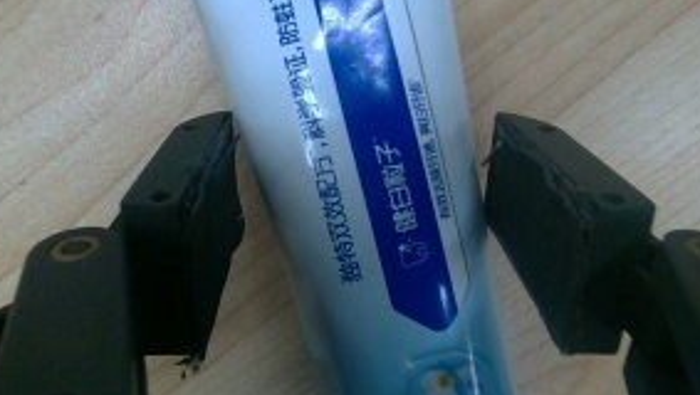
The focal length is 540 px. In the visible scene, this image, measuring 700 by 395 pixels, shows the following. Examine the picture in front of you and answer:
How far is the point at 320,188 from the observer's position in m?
0.081

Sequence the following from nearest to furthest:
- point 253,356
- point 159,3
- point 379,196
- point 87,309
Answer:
point 87,309
point 379,196
point 159,3
point 253,356

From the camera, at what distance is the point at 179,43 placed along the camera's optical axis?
110 millimetres

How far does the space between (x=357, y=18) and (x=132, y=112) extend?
0.062m

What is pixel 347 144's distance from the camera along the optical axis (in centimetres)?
7.9

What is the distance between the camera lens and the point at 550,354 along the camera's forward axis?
5.28 inches

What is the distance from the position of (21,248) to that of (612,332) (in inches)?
4.69

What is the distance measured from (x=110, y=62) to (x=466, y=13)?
76 mm

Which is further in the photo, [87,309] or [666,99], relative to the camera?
[666,99]

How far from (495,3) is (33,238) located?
0.374ft

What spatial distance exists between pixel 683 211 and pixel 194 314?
0.112m

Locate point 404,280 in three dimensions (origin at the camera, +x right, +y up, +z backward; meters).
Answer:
(0.009, -0.014, -0.092)

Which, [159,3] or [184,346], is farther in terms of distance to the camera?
[159,3]

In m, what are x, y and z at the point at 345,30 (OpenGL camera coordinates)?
(-0.001, 0.024, -0.075)

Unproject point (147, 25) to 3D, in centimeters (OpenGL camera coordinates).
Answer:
(-4.2, 3.6, -10.8)

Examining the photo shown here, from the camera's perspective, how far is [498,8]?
0.369 ft

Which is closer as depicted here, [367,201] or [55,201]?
[367,201]

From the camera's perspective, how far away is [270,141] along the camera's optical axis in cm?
8.2

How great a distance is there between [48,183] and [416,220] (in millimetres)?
84

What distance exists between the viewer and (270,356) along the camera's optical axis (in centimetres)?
13.1

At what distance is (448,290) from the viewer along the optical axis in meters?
0.089

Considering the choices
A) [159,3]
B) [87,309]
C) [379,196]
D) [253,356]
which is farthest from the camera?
[253,356]

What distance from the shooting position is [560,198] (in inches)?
3.07
